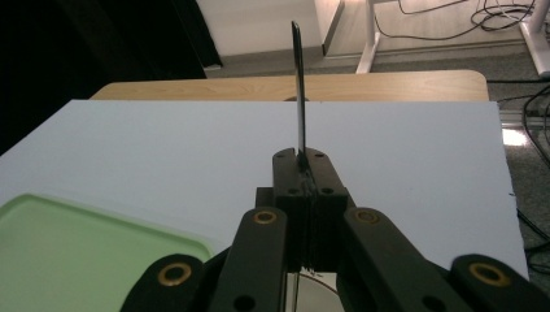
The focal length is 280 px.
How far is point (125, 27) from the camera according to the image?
54.80 inches

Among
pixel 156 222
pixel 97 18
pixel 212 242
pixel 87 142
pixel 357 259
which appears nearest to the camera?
pixel 357 259

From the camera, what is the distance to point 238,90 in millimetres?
514

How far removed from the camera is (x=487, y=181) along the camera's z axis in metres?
0.25

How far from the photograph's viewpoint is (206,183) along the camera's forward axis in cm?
34.2

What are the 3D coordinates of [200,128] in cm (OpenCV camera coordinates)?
(-11.1, -4.1, 42.5)

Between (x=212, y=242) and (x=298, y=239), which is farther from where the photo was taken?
(x=212, y=242)

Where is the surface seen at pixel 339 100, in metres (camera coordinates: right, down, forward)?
(0.095, -0.080, 0.412)

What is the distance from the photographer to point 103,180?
0.40 meters

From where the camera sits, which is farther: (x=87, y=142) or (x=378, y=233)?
(x=87, y=142)

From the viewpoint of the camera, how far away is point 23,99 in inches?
39.96

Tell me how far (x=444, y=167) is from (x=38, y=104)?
133.1 cm

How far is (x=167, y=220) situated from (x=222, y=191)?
6.9cm

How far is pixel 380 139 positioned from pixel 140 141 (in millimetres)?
354

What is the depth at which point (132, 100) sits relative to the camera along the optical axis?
1.796 feet

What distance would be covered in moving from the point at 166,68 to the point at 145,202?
135.2 cm

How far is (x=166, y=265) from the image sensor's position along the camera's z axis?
58mm
